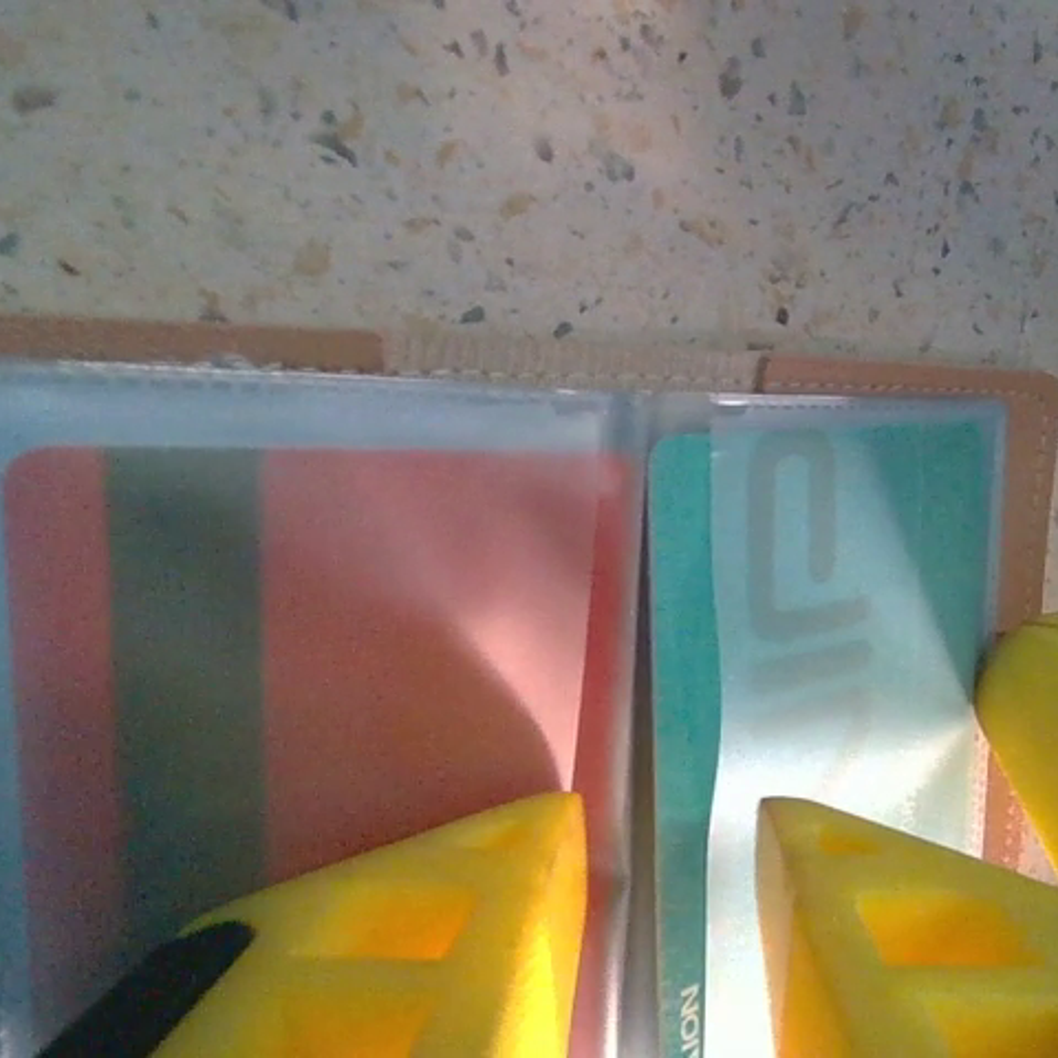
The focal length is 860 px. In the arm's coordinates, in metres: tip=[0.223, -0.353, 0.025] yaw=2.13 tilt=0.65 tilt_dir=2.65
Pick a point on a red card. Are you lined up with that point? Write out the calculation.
Red card: at (349, 640)
Where the gripper would land, going straight down: (630, 812)
Gap right in the image ~ -0.029 m
Gap up in the image ~ 0.025 m
Image right, in the arm's axes = (cos(yaw), sin(yaw)) = (cos(2.13), sin(2.13)) = (-0.531, 0.848)
Image up, in the arm's axes = (-sin(yaw), cos(yaw)) = (-0.848, -0.531)
Move = gap right * image right + gap up * image up = -0.029 * (-0.531, 0.848) + 0.025 * (-0.848, -0.531) = (-0.006, -0.038) m
Target = tip + move = (0.223, -0.353) + (-0.006, -0.038) = (0.217, -0.391) m
Length of the move = sqrt((-0.006)**2 + (-0.038)**2) = 0.038 m
Lined up (within 0.02 m)? 0.038 >= 0.02, so no
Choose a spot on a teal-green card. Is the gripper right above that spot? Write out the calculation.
Teal-green card: at (856, 574)
Where the gripper would land, going straight down: (630, 812)
Gap right in the image ~ 0.035 m
Gap up in the image ~ 0.024 m
Image right, in the arm's axes = (cos(yaw), sin(yaw)) = (cos(2.13), sin(2.13)) = (-0.531, 0.848)
Image up, in the arm's axes = (-sin(yaw), cos(yaw)) = (-0.848, -0.531)
Move = gap right * image right + gap up * image up = 0.035 * (-0.531, 0.848) + 0.024 * (-0.848, -0.531) = (-0.039, 0.017) m
Target = tip + move = (0.223, -0.353) + (-0.039, 0.017) = (0.184, -0.336) m
Length of the move = sqrt((-0.039)**2 + 0.017**2) = 0.043 m
Lined up (within 0.02 m)? 0.043 >= 0.02, so no
